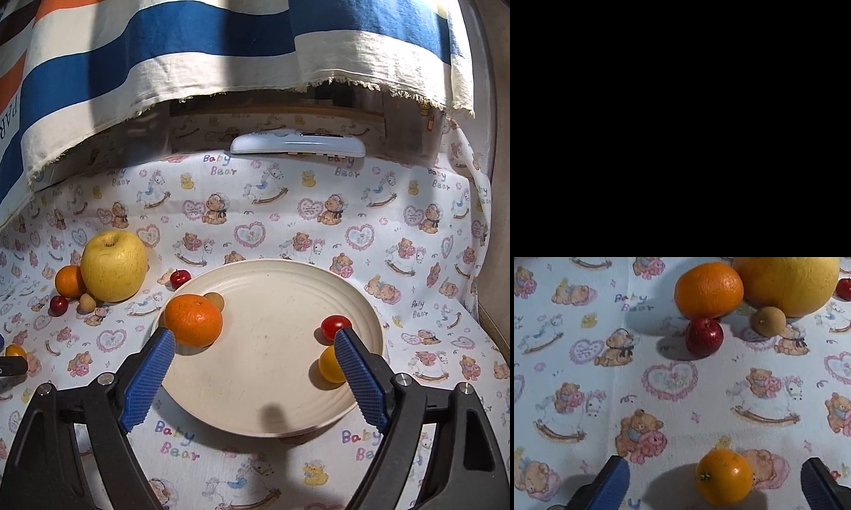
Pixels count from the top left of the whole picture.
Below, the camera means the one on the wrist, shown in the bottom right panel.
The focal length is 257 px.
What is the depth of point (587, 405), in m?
0.151
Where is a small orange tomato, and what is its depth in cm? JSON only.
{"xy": [723, 476], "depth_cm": 10.9}
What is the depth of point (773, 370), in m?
0.175
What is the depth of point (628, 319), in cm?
19.5
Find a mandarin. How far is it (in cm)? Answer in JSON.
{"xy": [708, 290], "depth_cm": 16.3}
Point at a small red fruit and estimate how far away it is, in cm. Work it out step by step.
Location: (703, 337)
Opposite edges: (685, 337), (723, 337)
Span in pixels = 723 - 685 = 38 px
Actual span ≈ 2.6 cm
Depth = focal length · actual span / span in pixels = 257 · 2.6 / 38 = 17.6 cm
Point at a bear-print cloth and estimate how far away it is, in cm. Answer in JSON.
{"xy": [672, 404], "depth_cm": 15.6}
